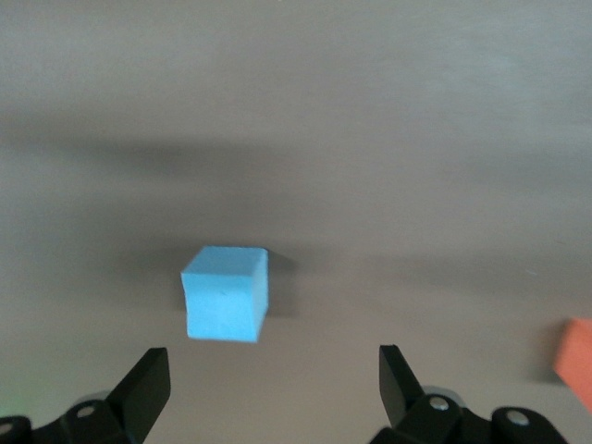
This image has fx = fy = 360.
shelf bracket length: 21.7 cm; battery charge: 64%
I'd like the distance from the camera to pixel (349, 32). roughly 26.8 centimeters
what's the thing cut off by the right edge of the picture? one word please block
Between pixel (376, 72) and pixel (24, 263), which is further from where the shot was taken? pixel (24, 263)
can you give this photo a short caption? robot gripper above two coloured blocks
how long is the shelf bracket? the shelf bracket is 21.7 cm long.
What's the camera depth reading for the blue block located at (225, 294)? roughly 26.5 centimeters
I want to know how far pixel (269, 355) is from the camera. roughly 36.6 centimeters
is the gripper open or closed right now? the gripper is open, with a wide gap between its two fingers.
